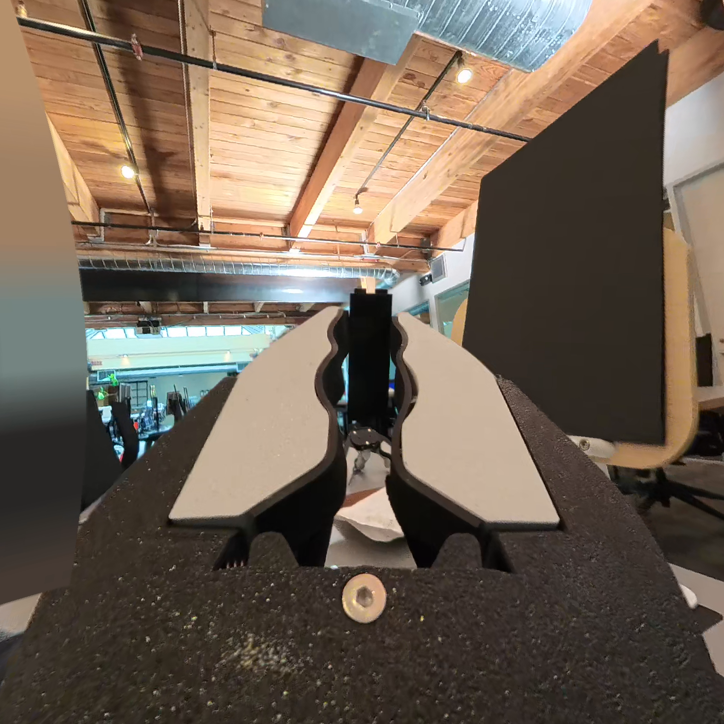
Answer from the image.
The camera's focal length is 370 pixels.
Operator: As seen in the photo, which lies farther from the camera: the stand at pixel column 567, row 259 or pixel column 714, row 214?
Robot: pixel column 714, row 214
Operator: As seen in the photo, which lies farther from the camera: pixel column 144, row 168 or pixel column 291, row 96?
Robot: pixel column 144, row 168
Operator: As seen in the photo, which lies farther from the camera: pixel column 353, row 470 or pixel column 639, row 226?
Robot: pixel column 353, row 470
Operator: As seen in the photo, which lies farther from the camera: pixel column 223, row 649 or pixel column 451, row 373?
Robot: pixel column 451, row 373
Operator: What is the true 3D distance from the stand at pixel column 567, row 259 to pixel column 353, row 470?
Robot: approximately 62.6 centimetres
